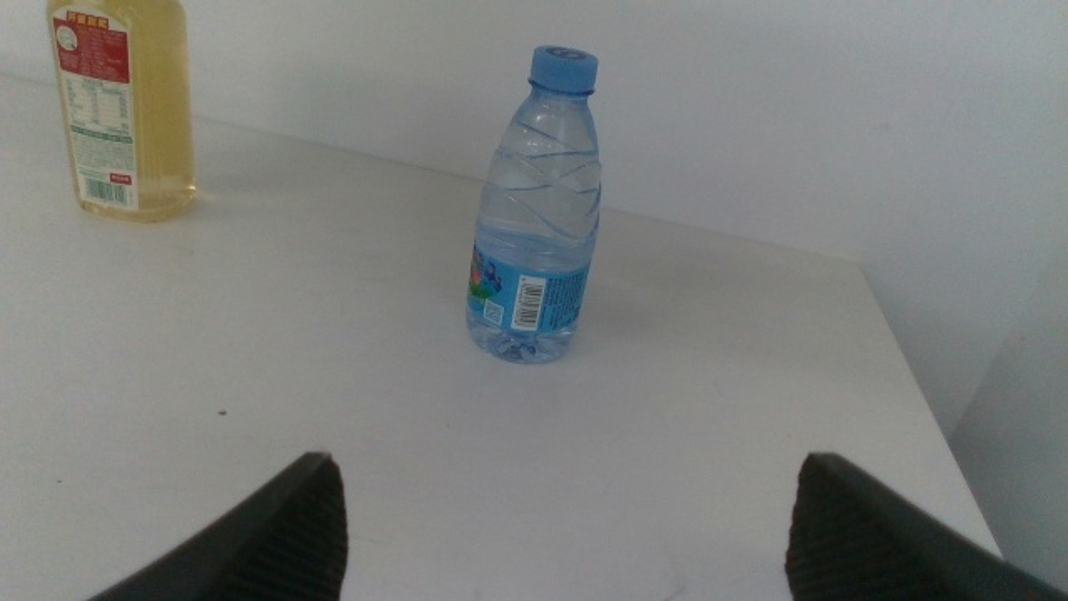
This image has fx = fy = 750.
> To decrease the gap between the blue cap seen at column 561, row 65 and the yellow juice bottle seen at column 120, row 55 by moving only the blue cap seen at column 561, row 65, do I sweep it left or right in the image?
Left.
> After rotating the image 180 degrees, does the blue cap seen at column 561, row 65 appear to the left of the yellow juice bottle seen at column 120, row 55?
Yes.
